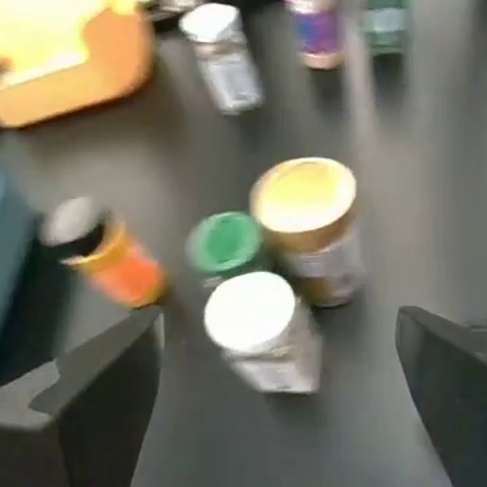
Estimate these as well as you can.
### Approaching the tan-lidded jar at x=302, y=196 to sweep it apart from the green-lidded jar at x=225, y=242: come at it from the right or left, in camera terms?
left

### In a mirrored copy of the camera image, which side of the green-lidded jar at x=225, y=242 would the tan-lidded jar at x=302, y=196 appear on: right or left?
left

